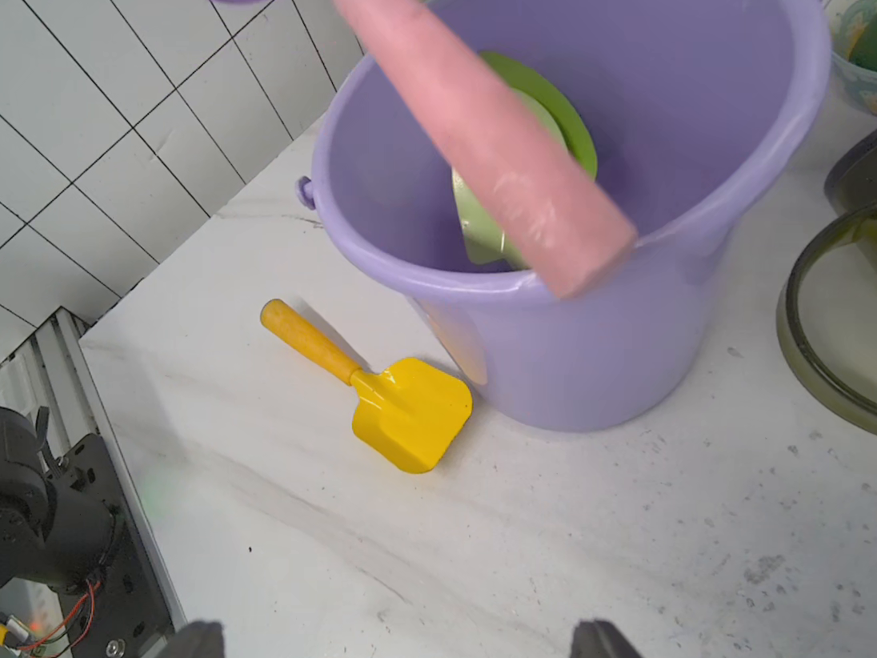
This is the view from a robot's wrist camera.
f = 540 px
<question>Imagine showing someone this image flipped left-to-right; which object would they see farther left, the pink handle at (x=550, y=207) or the yellow scoop at (x=416, y=404)?</question>
<answer>the pink handle</answer>
<question>Would it be incorrect to say the pink handle at (x=550, y=207) sits farther from the lens than the yellow scoop at (x=416, y=404)?</question>
<answer>yes</answer>
<question>Someone meant to say 'the right one' of the yellow scoop at (x=416, y=404) and the smooth wooden handle at (x=283, y=320), as the camera sees them, but said 'the left one' by mistake. Which did they intend, the smooth wooden handle at (x=283, y=320) or the yellow scoop at (x=416, y=404)?</question>
<answer>the yellow scoop</answer>
<question>After rotating the image 180 degrees, would the pink handle at (x=550, y=207) be shown higher than the yellow scoop at (x=416, y=404)?</question>
<answer>no</answer>
<question>To swap the smooth wooden handle at (x=283, y=320) and the pink handle at (x=550, y=207), which way should someone at the camera slide the smooth wooden handle at (x=283, y=320), left or right?</question>
<answer>right</answer>
<question>To make the pink handle at (x=550, y=207) as far from the camera as the smooth wooden handle at (x=283, y=320), which way would the pink handle at (x=550, y=207) need to move, toward the camera or away from the camera?</question>
<answer>away from the camera</answer>
